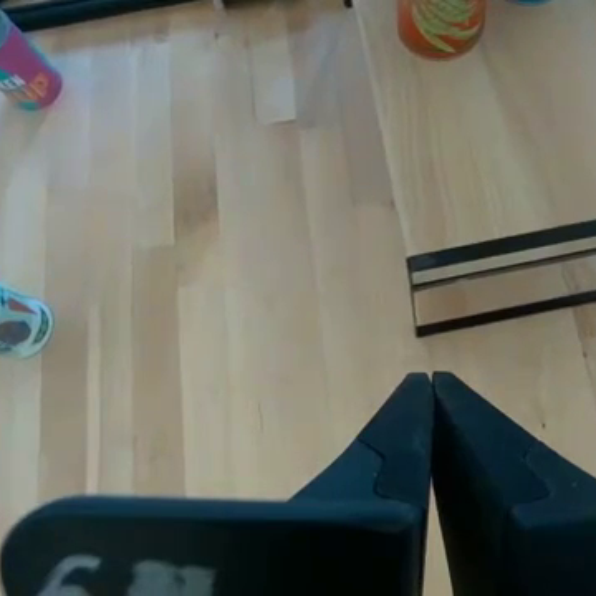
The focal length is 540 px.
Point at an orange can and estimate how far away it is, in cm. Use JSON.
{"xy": [441, 24], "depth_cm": 39.4}
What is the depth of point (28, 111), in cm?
62.2
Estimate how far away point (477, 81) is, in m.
0.41
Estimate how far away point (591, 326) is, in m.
0.50
